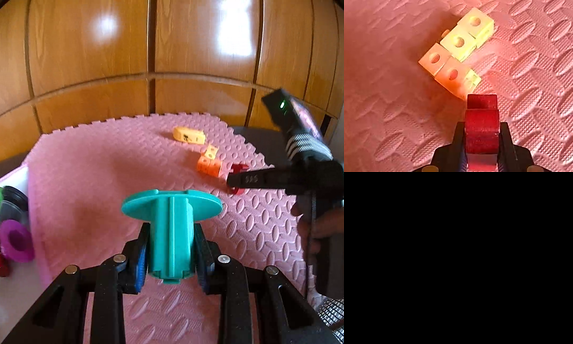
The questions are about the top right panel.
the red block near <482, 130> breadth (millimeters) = 16
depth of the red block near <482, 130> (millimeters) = 98
